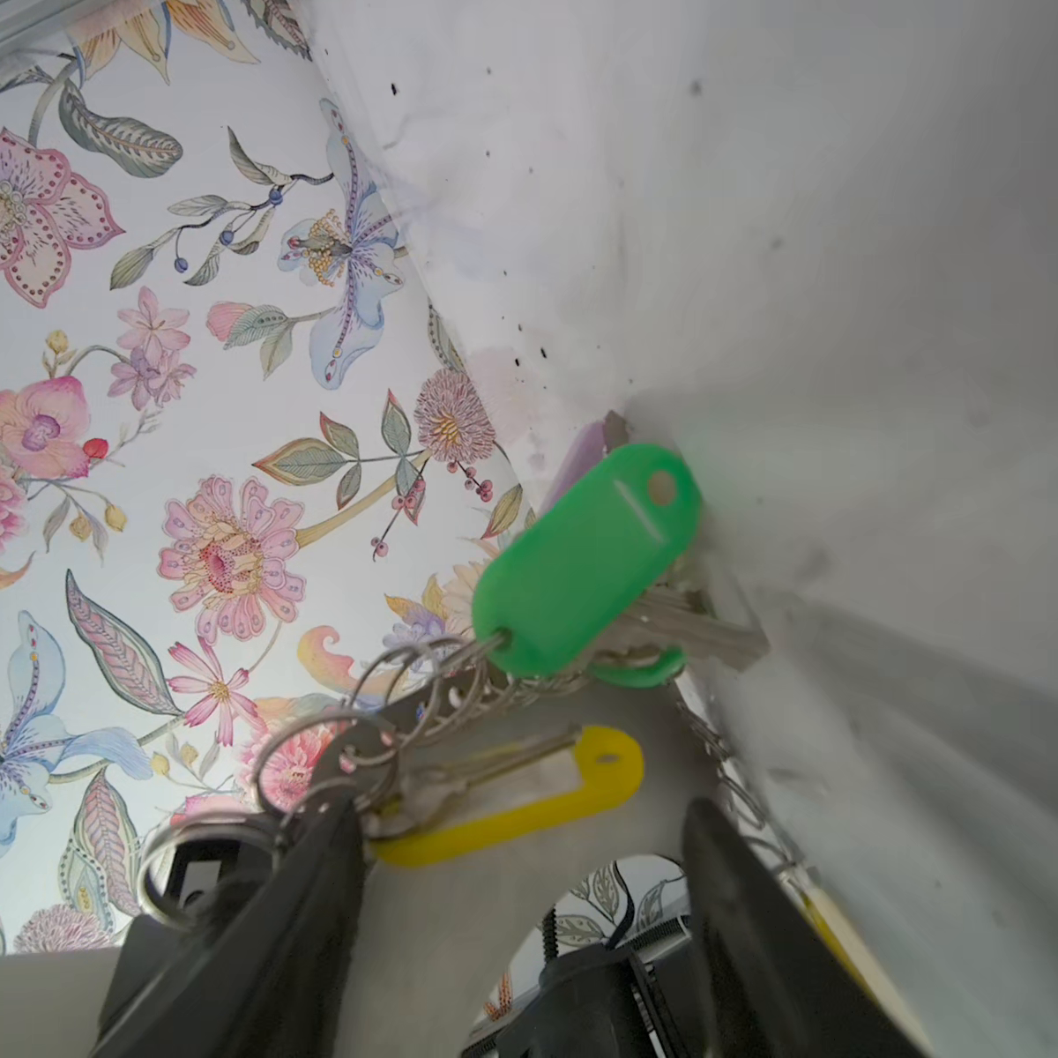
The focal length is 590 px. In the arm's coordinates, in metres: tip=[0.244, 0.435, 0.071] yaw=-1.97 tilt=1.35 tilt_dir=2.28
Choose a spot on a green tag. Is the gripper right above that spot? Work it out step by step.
Green tag: pixel (595, 553)
Where the gripper would land: (819, 668)
Error right in the image ≈ -0.031 m
Error up in the image ≈ -0.010 m (measured parallel to the ground, though from here the point appears above the landing spot)
Image right, in the arm's axes = (cos(yaw), sin(yaw)) = (cos(-1.97), sin(-1.97)) = (-0.389, -0.921)
Image up, in the arm's axes = (-sin(yaw), cos(yaw)) = (0.921, -0.389)
Move = error right · image right + error up · image up = -0.031 · (-0.389, -0.921) + (-0.010) · (0.921, -0.389) = (0.003, 0.032) m
Goal = tip + move = (0.244, 0.435) + (0.003, 0.032) = (0.247, 0.467) m
Distance to move = √(0.003² + 0.032²) = 0.032 m
Lined up (within 0.02 m)? 0.032 ≥ 0.02, so no
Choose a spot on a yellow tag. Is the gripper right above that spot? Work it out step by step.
Yellow tag: pixel (454, 835)
Where the gripper would land: (819, 668)
Error right in the image ≈ 0.001 m
Error up in the image ≈ -0.016 m
Image right, in the arm's axes = (cos(yaw), sin(yaw)) = (cos(-1.97), sin(-1.97)) = (-0.389, -0.921)
Image up, in the arm's axes = (-sin(yaw), cos(yaw)) = (0.921, -0.389)
Move = error right · image right + error up · image up = 0.001 · (-0.389, -0.921) + (-0.016) · (0.921, -0.389) = (-0.015, 0.005) m
Goal = tip + move = (0.244, 0.435) + (-0.015, 0.005) = (0.229, 0.440) m
Distance to move = √((-0.015)² + 0.005²) = 0.016 m
Lined up (within 0.02 m)? 0.016 < 0.02, so yes
